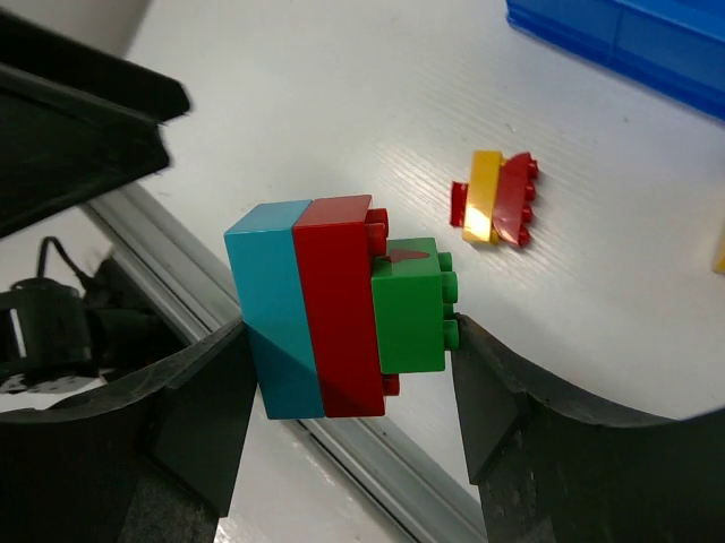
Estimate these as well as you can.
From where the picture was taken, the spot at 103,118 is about 4.2 inches away.
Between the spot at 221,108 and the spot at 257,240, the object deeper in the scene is the spot at 221,108.
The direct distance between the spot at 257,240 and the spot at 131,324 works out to 14.6 inches.
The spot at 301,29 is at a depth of 16.3 inches.
